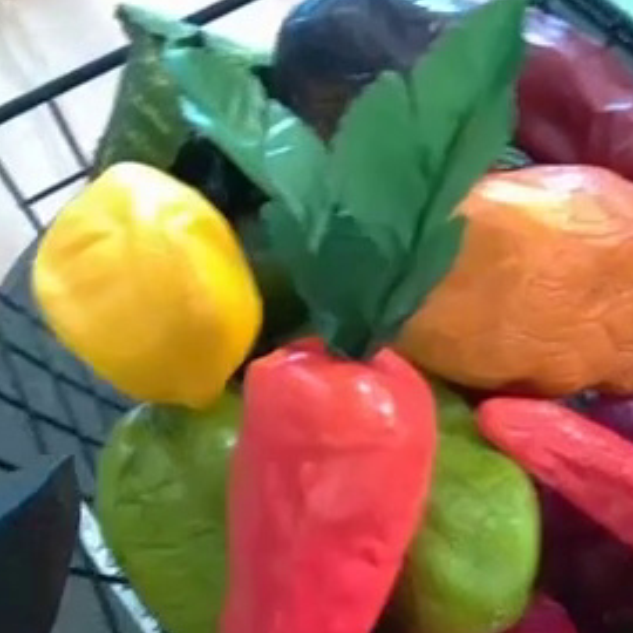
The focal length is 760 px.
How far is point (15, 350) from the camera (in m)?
0.328
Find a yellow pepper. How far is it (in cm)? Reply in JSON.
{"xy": [144, 282], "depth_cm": 17.5}
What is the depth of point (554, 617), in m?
0.187
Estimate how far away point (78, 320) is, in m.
0.180
